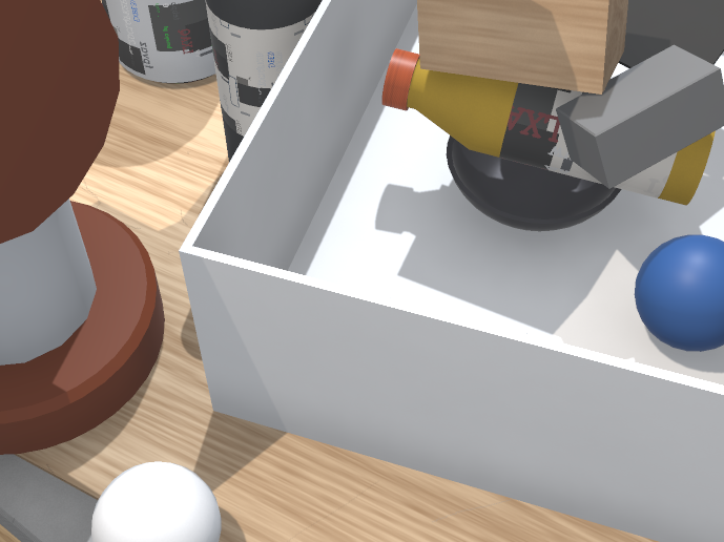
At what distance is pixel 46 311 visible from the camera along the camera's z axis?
48.1 centimetres

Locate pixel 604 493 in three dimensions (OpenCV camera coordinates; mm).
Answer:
(104, 95, 461)

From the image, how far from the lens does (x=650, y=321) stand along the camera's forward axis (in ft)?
1.693

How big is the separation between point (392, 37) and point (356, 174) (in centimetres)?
10.6

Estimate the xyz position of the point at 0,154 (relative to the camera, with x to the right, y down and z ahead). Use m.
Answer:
(-0.128, -0.041, 0.386)

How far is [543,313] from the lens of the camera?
55.2 cm

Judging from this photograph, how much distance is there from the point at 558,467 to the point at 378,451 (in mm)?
85

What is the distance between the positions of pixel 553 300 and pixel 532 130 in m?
0.089

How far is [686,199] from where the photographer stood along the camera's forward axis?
0.539 meters

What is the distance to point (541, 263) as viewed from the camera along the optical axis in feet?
1.878

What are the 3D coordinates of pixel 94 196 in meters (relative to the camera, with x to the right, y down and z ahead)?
(-0.150, -0.042, 0.608)

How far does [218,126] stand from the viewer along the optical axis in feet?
2.109

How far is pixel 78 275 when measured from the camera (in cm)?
49.4

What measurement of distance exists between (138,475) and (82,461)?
7.2cm

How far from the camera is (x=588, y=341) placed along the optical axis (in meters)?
0.541

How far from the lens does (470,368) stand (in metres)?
0.423

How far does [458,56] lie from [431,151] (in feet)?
0.345
